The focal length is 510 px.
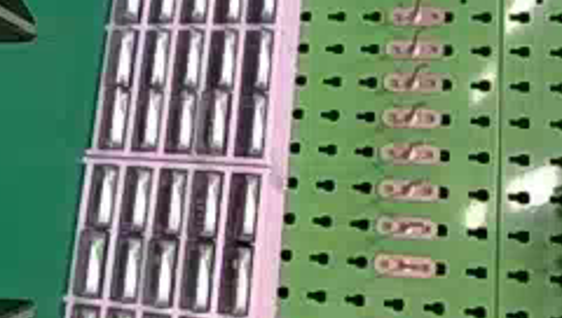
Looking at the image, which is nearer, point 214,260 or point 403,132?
point 214,260

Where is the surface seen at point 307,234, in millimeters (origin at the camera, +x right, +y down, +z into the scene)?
(35, 103, 683)

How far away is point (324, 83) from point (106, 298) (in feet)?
1.33

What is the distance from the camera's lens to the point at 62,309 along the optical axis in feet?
1.81

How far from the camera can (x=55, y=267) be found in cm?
53.9

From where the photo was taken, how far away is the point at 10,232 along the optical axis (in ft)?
1.53

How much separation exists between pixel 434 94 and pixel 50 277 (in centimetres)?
53.2

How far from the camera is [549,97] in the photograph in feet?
2.22

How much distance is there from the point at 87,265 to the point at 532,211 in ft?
1.79

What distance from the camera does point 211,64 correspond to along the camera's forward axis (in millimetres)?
593

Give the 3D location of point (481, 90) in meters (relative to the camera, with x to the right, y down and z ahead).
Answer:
(0.272, -0.094, 0.706)

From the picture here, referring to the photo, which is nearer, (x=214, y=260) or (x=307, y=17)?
(x=214, y=260)

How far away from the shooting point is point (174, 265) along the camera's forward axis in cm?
54.2

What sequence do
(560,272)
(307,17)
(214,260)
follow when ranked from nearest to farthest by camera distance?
(214,260) → (560,272) → (307,17)

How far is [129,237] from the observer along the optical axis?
555 mm

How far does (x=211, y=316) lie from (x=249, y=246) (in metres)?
0.08

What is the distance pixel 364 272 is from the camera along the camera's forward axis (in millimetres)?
664

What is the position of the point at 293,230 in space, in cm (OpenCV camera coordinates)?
(1.6, 9.7, 68.7)

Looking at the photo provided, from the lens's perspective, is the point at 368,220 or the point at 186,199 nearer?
the point at 186,199

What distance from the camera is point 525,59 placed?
27.22 inches

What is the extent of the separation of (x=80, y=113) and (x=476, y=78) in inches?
20.13

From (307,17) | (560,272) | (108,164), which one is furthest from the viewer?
(307,17)

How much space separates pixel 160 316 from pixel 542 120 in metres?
0.54
